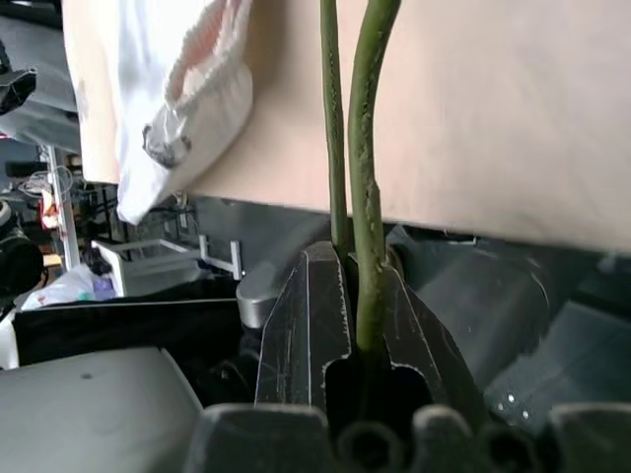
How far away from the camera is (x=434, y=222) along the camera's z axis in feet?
0.42

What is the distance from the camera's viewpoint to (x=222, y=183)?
0.23 metres

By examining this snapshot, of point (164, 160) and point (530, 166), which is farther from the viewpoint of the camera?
point (164, 160)

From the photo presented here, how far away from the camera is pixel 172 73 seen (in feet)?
0.61

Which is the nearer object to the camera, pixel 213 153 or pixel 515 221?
pixel 515 221

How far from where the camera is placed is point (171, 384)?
0.887 ft

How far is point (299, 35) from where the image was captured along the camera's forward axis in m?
0.17

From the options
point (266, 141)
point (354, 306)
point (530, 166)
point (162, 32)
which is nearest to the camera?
point (354, 306)

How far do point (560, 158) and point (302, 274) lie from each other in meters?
0.07

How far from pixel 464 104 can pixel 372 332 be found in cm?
8.2

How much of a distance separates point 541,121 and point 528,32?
23 millimetres

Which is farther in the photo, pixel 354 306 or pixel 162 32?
pixel 162 32

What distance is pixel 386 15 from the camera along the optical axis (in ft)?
0.18

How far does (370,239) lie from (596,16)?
3.03 inches

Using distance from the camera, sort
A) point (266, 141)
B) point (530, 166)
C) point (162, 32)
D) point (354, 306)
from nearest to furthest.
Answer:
point (354, 306), point (530, 166), point (266, 141), point (162, 32)

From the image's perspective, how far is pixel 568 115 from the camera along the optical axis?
0.306 ft

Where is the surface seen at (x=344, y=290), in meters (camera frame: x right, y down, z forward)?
(0.006, 0.010, 0.068)

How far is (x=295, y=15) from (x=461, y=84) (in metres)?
0.09

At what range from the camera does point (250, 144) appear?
204mm

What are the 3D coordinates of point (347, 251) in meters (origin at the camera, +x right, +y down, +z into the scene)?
(0.008, 0.004, 0.084)

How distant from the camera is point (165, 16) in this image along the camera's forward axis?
0.867ft

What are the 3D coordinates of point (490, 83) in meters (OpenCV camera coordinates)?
(0.050, -0.041, 0.107)

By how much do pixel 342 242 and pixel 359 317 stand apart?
2.5cm
